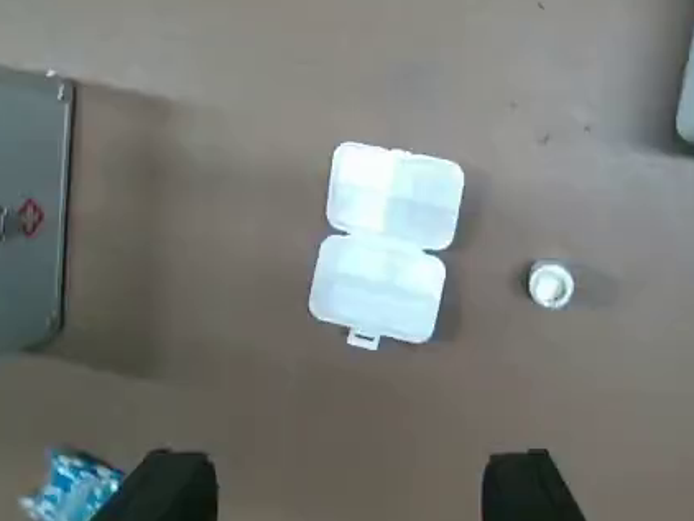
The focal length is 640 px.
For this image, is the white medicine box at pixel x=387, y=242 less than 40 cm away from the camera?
No

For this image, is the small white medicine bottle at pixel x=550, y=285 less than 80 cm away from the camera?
Yes

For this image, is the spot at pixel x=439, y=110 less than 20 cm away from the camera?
No

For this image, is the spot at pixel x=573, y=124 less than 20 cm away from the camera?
No

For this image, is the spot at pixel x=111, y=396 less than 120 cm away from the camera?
Yes

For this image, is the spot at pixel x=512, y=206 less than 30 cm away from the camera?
No

